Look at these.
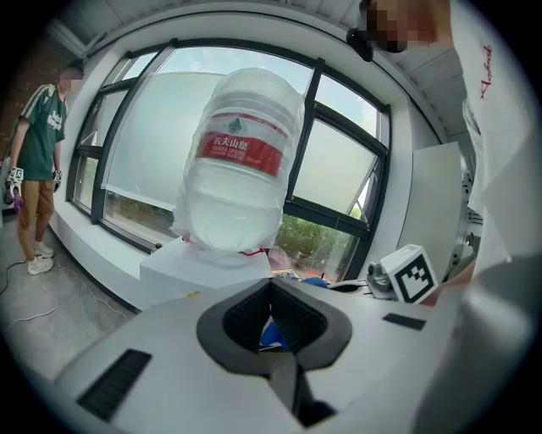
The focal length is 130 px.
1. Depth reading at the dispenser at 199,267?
0.244 m
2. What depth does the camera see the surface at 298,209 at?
0.889 m
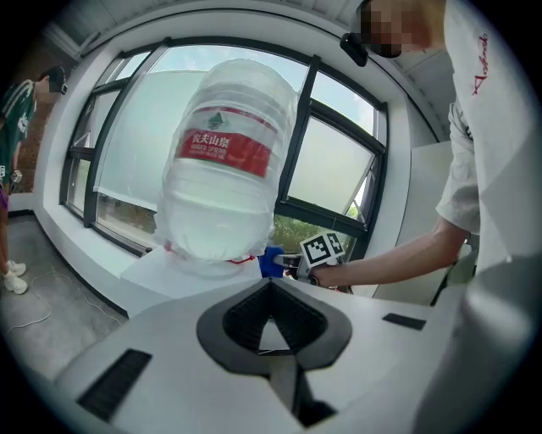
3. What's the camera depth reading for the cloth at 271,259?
0.384 m
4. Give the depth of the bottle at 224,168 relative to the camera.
0.183 m
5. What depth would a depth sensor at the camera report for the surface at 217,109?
0.164 m
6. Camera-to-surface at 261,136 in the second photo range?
0.196 m
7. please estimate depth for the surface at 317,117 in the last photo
0.842 m
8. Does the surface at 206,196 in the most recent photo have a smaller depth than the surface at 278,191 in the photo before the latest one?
yes
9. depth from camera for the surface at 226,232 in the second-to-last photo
0.246 m
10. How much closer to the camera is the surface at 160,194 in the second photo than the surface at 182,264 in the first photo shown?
0.033 m
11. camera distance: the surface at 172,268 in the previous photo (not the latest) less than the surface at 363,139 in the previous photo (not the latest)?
yes
